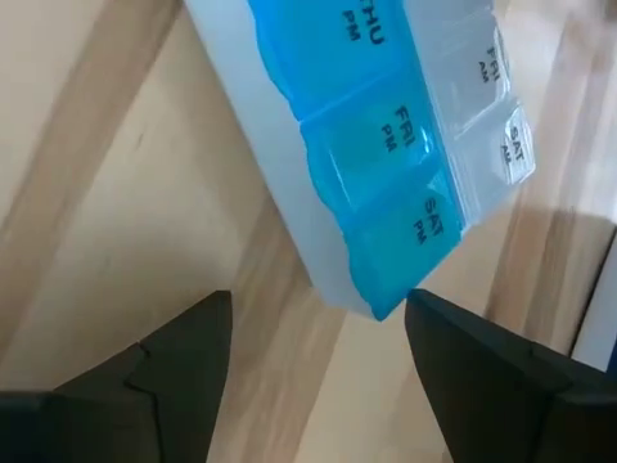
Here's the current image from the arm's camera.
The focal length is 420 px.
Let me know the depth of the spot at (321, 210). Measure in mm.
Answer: approx. 96 mm
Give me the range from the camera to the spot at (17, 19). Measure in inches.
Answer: approx. 3.1 in
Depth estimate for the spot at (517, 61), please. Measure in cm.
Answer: approx. 21.0 cm
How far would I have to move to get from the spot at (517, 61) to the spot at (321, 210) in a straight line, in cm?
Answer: approx. 17.0 cm
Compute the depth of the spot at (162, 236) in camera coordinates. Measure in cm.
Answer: approx. 10.1 cm
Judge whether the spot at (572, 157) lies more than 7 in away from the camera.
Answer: yes
